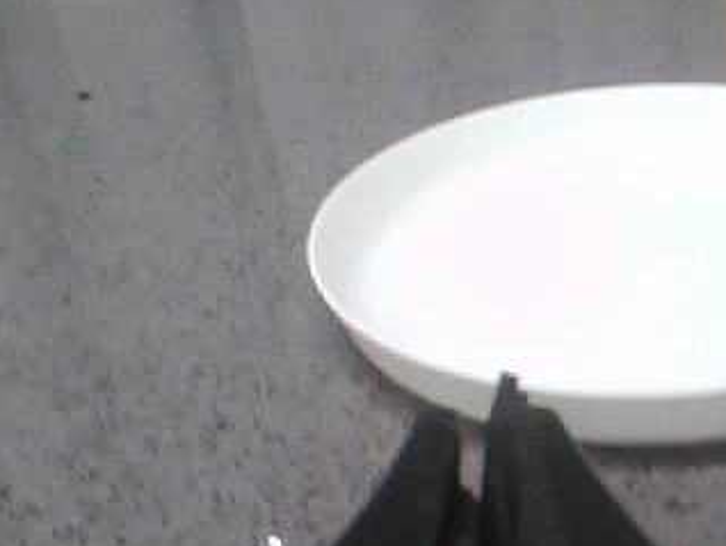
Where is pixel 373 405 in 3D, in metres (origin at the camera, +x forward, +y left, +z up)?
(0.277, -0.003, -0.032)

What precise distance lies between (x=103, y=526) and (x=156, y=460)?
0.023 meters

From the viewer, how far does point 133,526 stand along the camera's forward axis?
9.85 inches

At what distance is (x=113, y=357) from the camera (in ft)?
1.037

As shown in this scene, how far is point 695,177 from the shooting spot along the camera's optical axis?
0.362 metres

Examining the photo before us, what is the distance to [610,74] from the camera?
479 mm

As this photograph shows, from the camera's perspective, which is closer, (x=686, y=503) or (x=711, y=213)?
(x=686, y=503)

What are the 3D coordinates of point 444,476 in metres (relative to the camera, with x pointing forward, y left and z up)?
(0.104, -0.008, -0.019)

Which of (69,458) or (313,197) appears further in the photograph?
(313,197)

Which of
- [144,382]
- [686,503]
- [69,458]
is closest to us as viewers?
[686,503]

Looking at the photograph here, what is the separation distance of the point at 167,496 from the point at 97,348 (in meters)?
0.078

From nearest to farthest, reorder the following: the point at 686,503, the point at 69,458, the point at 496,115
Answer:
the point at 686,503, the point at 69,458, the point at 496,115

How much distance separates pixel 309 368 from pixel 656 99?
0.173 m

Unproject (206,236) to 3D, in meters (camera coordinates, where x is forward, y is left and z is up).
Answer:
(0.382, 0.052, 0.012)

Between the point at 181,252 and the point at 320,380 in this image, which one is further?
the point at 181,252

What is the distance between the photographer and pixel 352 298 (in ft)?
1.004

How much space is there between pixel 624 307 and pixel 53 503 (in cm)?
14.9

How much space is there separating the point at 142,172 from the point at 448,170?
0.430ft

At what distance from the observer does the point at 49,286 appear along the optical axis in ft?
1.191

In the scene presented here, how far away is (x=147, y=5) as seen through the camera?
2.286 feet

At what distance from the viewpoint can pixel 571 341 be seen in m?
0.284

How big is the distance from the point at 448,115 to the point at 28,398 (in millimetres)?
222

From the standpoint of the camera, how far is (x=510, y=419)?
0.379 ft
